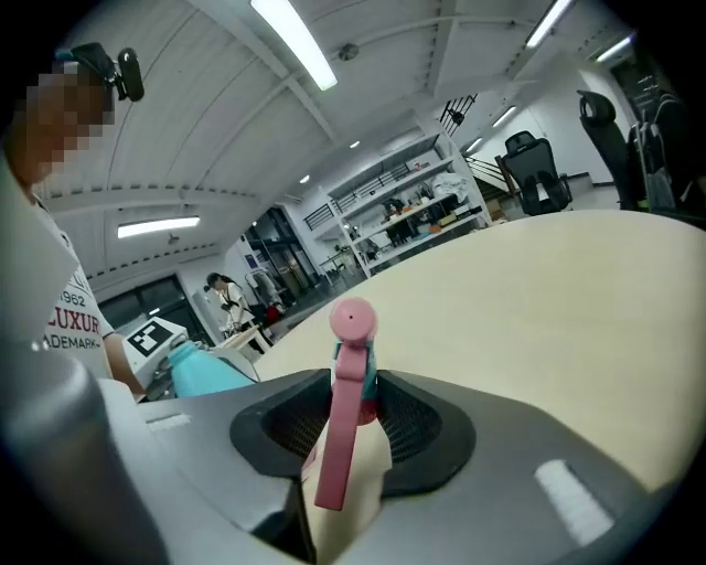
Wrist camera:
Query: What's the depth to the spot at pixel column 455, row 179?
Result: approximately 5.9 feet
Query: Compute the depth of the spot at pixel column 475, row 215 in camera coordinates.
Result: approximately 6.3 feet
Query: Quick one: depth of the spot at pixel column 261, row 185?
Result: approximately 8.7 feet
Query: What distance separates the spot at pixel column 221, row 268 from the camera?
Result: approximately 11.7 feet
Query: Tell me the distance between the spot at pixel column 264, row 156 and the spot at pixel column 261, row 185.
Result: approximately 2.5 feet
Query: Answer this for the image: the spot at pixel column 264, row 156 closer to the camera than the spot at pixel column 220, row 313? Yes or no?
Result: yes
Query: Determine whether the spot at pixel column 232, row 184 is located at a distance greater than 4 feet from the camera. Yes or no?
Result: yes
